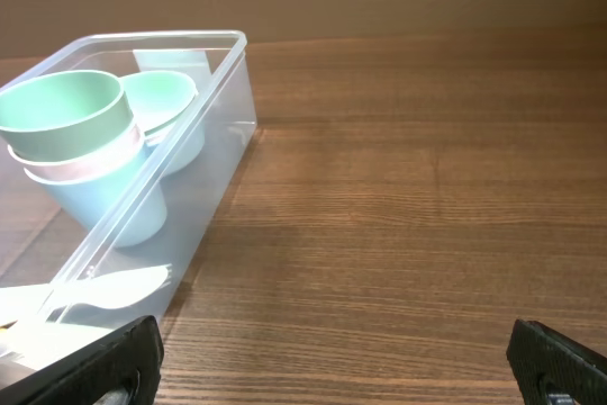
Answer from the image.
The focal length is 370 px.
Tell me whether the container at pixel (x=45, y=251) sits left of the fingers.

yes

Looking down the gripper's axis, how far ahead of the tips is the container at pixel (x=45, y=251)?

about 0.182 meters

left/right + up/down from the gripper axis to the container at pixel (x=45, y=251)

0.251 meters to the left / 0.092 meters down

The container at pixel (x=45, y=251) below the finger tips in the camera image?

no

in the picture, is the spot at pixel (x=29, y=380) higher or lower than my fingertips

lower

